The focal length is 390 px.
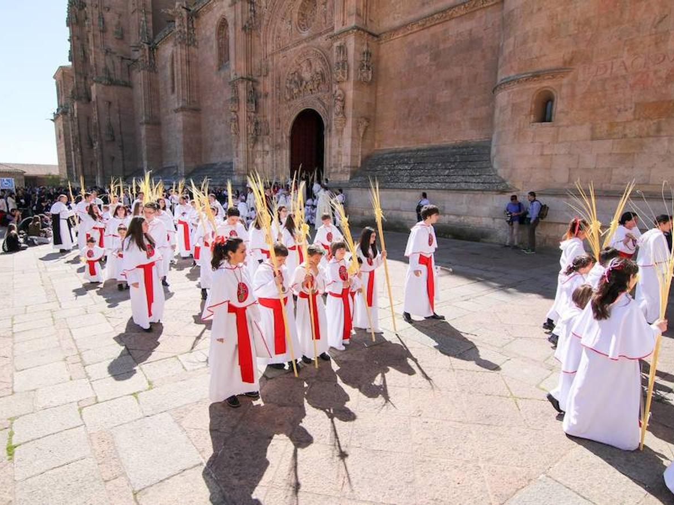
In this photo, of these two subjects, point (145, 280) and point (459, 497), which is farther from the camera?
point (145, 280)

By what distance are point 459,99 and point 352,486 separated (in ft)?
43.0

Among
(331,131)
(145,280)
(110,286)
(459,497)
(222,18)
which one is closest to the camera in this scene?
(459,497)

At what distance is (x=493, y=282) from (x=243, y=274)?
18.6 ft

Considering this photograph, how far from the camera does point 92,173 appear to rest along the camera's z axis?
35.7 meters

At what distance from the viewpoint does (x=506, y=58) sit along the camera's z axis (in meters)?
11.1

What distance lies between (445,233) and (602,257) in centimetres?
892

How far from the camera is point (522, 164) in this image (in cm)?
1090

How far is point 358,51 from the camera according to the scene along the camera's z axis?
1473 centimetres

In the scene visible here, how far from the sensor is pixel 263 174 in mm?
20720

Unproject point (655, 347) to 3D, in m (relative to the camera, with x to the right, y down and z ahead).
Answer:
(2.33, 0.70, 2.92)

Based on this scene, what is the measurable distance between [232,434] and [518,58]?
11.7 meters

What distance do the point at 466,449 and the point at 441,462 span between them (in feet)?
0.89

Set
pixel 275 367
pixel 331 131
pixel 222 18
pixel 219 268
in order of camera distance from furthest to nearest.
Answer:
pixel 222 18
pixel 331 131
pixel 275 367
pixel 219 268

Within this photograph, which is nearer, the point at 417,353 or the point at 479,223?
the point at 417,353

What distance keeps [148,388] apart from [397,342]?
2962 mm

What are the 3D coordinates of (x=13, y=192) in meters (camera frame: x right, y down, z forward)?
(-18.12, -3.35, 20.89)

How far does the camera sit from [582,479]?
2738 mm

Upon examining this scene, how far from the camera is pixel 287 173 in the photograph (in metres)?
19.6

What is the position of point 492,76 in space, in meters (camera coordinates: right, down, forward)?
(4.87, -5.56, 12.32)

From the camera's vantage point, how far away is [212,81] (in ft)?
80.6

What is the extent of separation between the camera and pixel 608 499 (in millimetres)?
2566

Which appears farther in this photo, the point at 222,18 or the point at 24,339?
the point at 222,18
